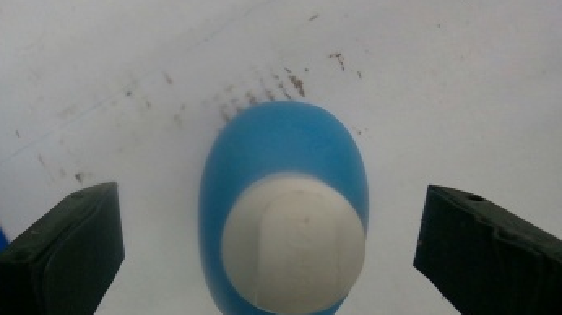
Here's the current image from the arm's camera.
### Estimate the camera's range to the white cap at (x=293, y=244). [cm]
In camera coordinates, the white cap at (x=293, y=244) has a depth of 7 cm.

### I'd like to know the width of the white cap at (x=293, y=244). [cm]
Side to side, the width of the white cap at (x=293, y=244) is about 3 cm.

